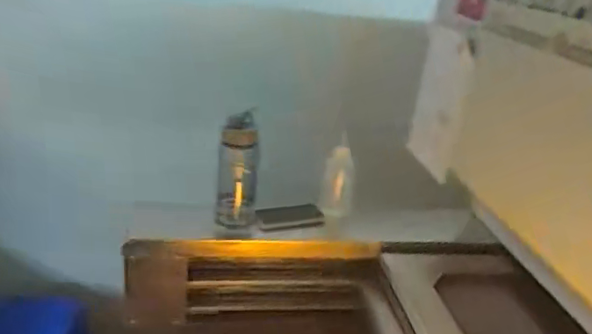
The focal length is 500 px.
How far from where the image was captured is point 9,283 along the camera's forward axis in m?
1.72

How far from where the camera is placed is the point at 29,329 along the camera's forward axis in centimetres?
174.5

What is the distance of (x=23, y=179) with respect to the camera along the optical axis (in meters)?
1.53

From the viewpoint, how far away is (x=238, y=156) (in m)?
1.09

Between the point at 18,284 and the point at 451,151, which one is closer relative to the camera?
the point at 451,151

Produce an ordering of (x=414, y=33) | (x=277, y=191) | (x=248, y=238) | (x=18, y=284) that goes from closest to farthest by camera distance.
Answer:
(x=414, y=33), (x=248, y=238), (x=277, y=191), (x=18, y=284)

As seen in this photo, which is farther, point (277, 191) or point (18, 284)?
point (18, 284)

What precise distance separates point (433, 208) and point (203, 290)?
2.118 ft

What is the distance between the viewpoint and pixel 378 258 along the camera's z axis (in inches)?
45.77

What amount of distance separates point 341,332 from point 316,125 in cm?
53.5

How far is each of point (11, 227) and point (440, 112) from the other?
54.56 inches

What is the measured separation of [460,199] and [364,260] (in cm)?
34.1

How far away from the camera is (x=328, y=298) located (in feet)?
3.98

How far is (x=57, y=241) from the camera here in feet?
5.45

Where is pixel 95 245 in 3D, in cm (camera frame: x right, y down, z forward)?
(-66.6, 26.1, 165.7)

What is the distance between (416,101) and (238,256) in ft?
1.81

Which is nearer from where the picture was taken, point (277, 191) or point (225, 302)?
point (225, 302)

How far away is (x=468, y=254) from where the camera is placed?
3.871 ft

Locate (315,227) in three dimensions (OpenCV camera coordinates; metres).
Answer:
(0.047, 0.143, 1.190)

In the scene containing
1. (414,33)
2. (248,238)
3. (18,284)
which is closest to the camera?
(414,33)

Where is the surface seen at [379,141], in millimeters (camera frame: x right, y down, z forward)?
(219, -65, 1301)

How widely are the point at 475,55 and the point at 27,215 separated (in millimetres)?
1419

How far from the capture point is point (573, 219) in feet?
3.35
